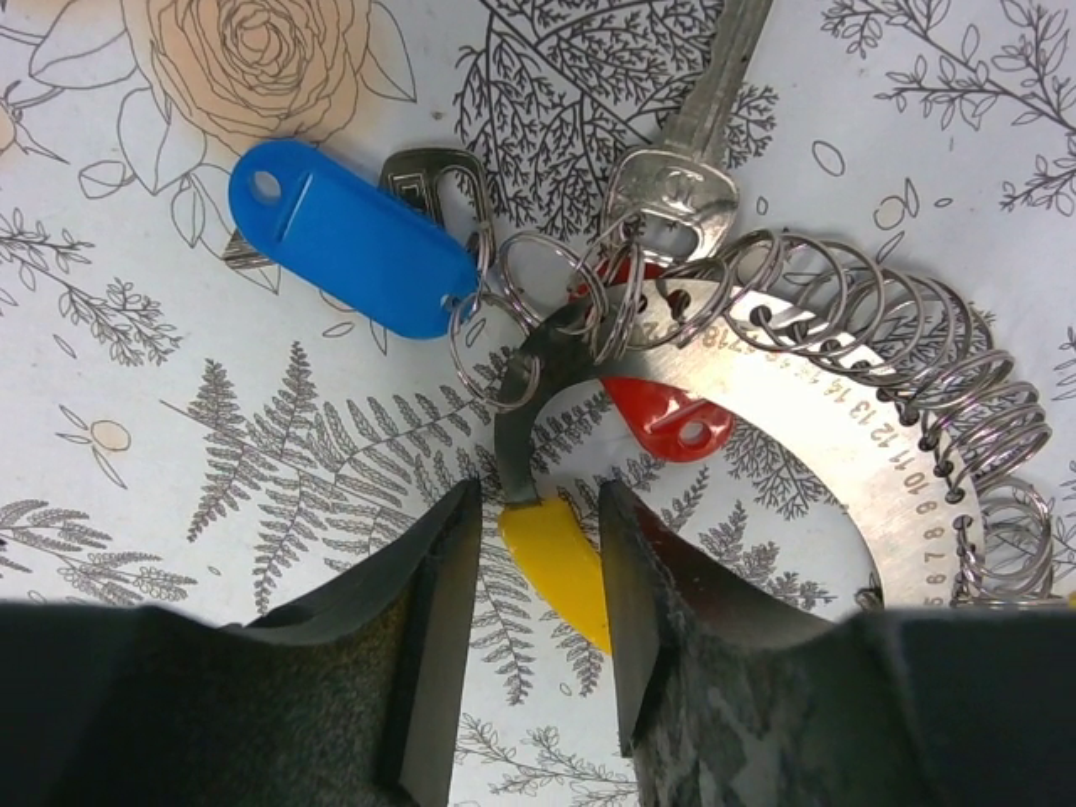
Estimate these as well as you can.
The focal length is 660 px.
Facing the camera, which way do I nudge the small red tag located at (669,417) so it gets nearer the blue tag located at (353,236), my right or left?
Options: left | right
right
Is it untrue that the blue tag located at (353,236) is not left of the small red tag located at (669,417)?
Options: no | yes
yes
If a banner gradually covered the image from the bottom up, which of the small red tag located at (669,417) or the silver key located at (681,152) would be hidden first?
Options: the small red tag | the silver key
the small red tag
